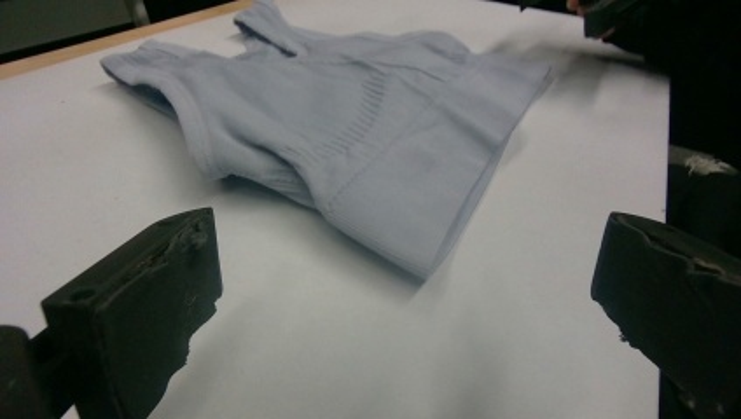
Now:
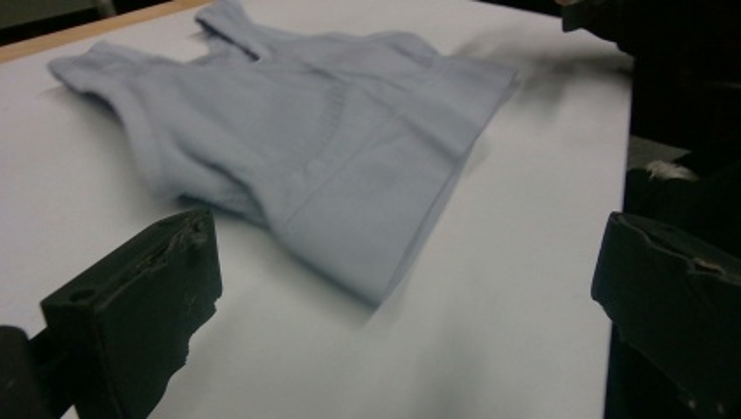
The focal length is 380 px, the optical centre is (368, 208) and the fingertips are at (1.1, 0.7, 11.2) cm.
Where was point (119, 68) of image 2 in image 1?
[168, 62]
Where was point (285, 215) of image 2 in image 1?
[331, 193]
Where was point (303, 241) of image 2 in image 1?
[348, 218]
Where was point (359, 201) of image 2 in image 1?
[401, 183]
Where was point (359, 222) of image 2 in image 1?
[402, 202]
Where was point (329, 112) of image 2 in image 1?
[369, 100]
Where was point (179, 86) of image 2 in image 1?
[225, 76]
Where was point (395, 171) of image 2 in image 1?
[435, 157]
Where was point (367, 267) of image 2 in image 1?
[412, 244]
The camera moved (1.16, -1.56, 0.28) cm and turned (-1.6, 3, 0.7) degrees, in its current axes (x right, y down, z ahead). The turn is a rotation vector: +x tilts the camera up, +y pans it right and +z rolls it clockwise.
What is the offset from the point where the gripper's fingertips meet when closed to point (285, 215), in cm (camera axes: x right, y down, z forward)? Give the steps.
Match in image 1: (331, 193)
Lens distortion: small
With the camera's turn undone = (331, 193) rotated by (1.6, -3, -0.7) degrees = (310, 183)
Disparity in y = 183 − 215 = -32 px
Pixels from centre = 183 − 208 = -25 px
Depth = (focal length × move down − pixels from centre × move ahead) ÷ disparity = (380 × (-1.56) − (-25) × 0.28) ÷ (-32) = (-592.8 − (-7)) ÷ (-32) = -585.8 ÷ (-32) = 18.3 cm
Right of the camera = (x − centre x) × depth ÷ focal length = (285 − 368) × 18.3 ÷ 380 = -4.0 cm
Down from the camera = (y − centre y) × depth ÷ focal length = (215 − 208) × 18.3 ÷ 380 = 0.3 cm
Offset = (right, down, depth) − fingertips = (-4.0, 0.3, 18.3) − (1.1, 0.7, 11.2) = (-5.1, -0.4, 7.1) cm
Between the fingers? no
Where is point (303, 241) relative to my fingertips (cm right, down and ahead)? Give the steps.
Match in image 1: (348, 218)
Lens distortion: small
With the camera's turn undone = (348, 218) rotated by (1.6, -3, -0.7) degrees = (328, 208)
Disparity in y = 208 − 241 = -33 px
Pixels from centre = 208 − 208 = 0 px
Depth = (focal length × move down − pixels from centre × move ahead) ÷ disparity = (380 × (-1.56) − 0 × 0.28) ÷ (-33) = (-592.8 − 0) ÷ (-33) = -592.8 ÷ (-33) = 18.0 cm
Right of the camera = (x − centre x) × depth ÷ focal length = (303 − 368) × 18.0 ÷ 380 = -3.1 cm
Down from the camera = (y − centre y) × depth ÷ focal length = (241 − 208) × 18.0 ÷ 380 = 1.6 cm
Offset = (right, down, depth) − fingertips = (-3.1, 1.6, 18.0) − (1.1, 0.7, 11.2) = (-4.2, 0.9, 6.8) cm
Between the fingers? no
